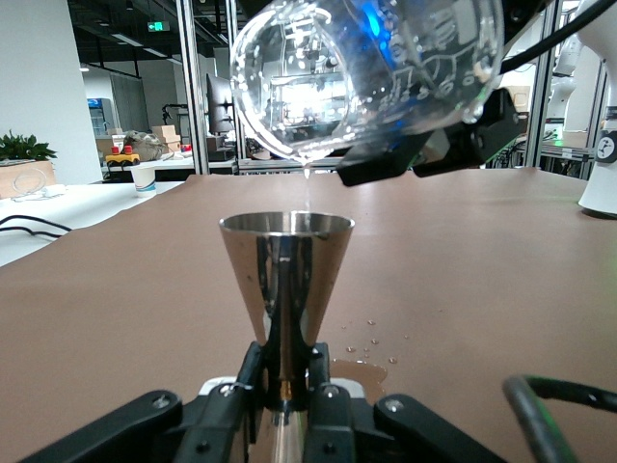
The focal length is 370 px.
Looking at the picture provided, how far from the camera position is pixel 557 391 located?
0.812 ft

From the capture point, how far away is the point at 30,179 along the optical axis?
1174 millimetres

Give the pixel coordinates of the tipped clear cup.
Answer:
[371,72]

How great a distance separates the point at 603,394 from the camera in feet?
0.81

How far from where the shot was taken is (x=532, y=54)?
211mm

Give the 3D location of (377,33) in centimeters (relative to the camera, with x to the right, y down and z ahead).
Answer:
(2.5, -7.6, 14.0)

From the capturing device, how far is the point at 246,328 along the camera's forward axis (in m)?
0.34

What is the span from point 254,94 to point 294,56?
2.2cm

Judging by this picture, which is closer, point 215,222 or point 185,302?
point 185,302

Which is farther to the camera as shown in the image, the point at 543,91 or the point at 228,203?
the point at 543,91

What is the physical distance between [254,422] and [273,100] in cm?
12.3

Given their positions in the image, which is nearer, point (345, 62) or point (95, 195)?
point (345, 62)

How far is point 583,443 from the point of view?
0.21 metres

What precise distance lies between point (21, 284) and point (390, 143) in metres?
0.50

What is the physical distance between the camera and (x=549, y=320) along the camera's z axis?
0.34 meters

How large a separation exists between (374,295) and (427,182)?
75.7 centimetres

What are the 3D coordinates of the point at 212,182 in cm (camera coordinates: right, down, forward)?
(-32.4, -17.3, 122.4)

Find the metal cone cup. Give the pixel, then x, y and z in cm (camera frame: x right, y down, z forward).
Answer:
(286, 280), at (-0.8, 1.4, 11.5)

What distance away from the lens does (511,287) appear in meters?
0.40
